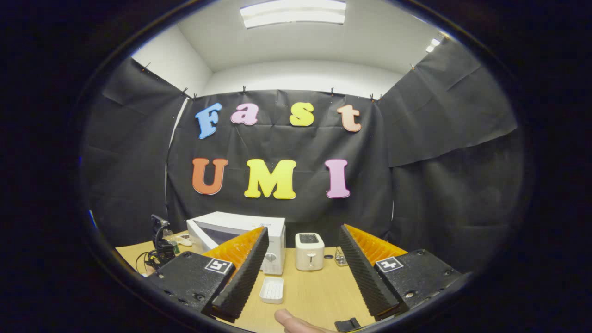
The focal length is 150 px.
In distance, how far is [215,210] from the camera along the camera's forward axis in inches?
37.14

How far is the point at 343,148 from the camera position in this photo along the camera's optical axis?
3.518ft

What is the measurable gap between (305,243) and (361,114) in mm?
1208

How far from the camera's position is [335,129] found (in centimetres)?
109.1

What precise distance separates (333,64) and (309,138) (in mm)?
1579

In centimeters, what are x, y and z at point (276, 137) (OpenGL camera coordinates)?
(-15.8, 27.6, -108.1)

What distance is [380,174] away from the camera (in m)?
1.004

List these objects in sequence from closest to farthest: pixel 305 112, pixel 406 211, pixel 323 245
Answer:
pixel 323 245 → pixel 406 211 → pixel 305 112

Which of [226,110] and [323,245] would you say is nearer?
[323,245]

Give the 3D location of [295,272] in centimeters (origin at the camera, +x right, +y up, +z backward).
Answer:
(-1.2, -54.0, -52.5)

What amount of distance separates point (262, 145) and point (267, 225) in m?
0.666

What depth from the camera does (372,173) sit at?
39.99 inches

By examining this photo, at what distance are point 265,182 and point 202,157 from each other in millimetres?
570

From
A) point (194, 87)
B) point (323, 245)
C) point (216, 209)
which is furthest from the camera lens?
point (194, 87)

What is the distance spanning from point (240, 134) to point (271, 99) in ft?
1.475

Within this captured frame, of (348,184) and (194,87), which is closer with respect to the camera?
(348,184)

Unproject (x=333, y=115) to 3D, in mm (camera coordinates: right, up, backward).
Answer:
(299, 507, -1134)

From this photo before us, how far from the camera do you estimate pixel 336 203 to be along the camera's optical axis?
992mm

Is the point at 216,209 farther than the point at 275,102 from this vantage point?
No

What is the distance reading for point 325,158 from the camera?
1065 millimetres

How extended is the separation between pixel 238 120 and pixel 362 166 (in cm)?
106.4

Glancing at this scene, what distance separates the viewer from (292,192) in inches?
39.89

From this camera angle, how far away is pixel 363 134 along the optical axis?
1066 millimetres
